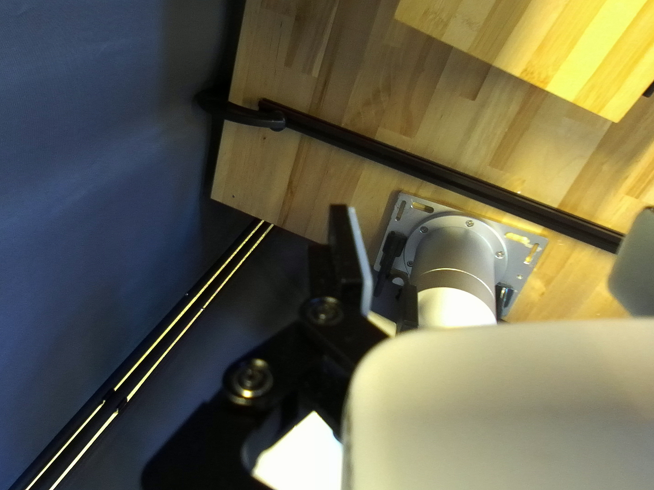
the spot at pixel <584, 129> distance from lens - 21.2 in.
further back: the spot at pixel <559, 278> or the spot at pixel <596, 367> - The spot at pixel <559, 278>.
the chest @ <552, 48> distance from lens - 14.5 in.
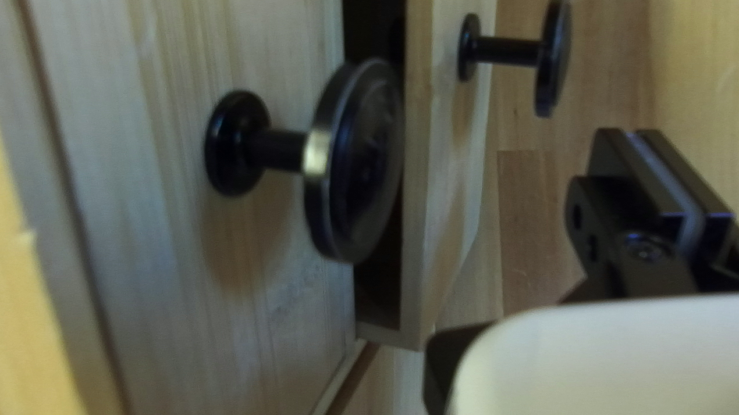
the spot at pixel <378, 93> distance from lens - 3.4 in.
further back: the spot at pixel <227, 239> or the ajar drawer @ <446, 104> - The ajar drawer @ <446, 104>.
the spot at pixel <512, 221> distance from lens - 8.9 in.
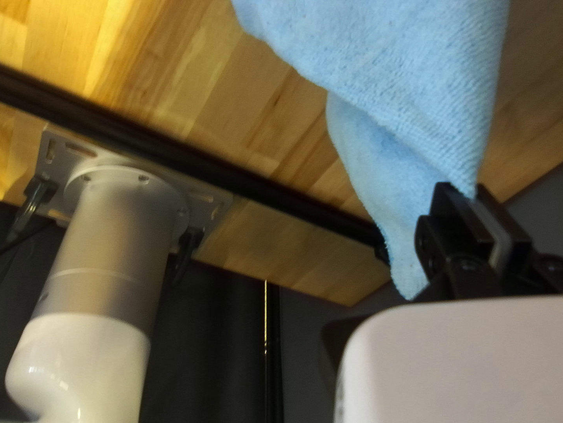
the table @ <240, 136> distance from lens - 15.4 in.
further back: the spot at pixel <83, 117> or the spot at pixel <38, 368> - The spot at pixel <83, 117>.
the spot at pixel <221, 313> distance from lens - 26.1 in.
